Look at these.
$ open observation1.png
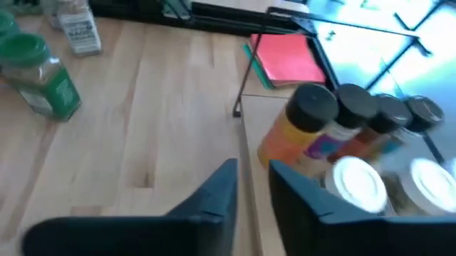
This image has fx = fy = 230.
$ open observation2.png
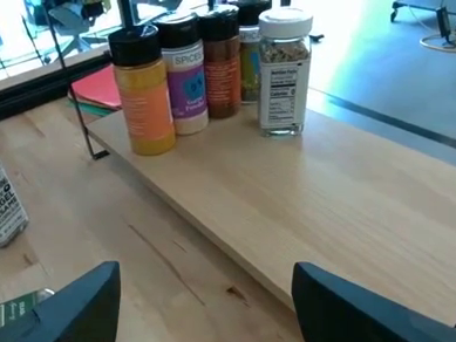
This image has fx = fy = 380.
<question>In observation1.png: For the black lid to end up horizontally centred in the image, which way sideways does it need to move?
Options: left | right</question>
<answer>left</answer>
